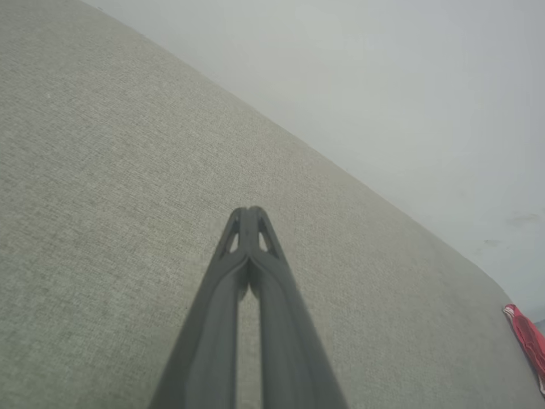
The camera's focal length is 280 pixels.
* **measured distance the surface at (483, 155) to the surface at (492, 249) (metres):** 0.334
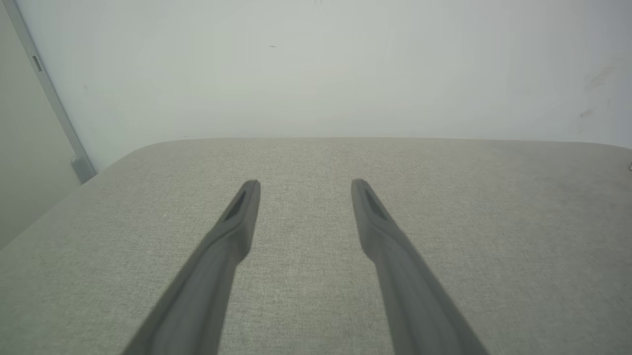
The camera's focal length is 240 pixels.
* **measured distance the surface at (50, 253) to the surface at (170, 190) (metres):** 0.140
